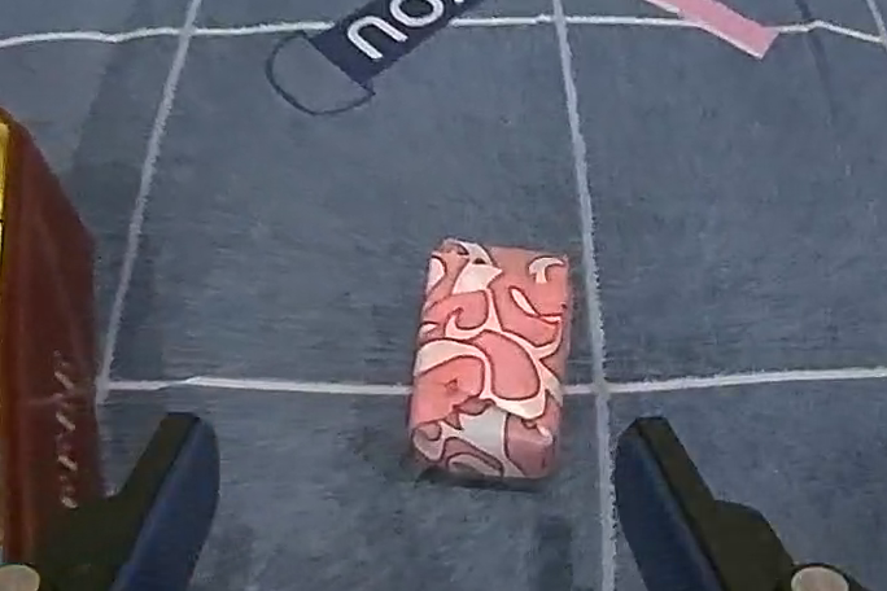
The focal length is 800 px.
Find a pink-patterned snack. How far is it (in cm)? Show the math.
Location: (496, 310)
Edges: (477, 476), (505, 248)
Apparent size = sqrt((505 - 477)^2 + (476 - 248)^2) = 230 px
Real size: about 5.1 cm
Depth = focal length * real size / apparent size = 800 * 5.1 / 230 = 17.7 cm
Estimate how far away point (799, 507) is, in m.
0.16
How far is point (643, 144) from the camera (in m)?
0.22
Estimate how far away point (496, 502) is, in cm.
17.0
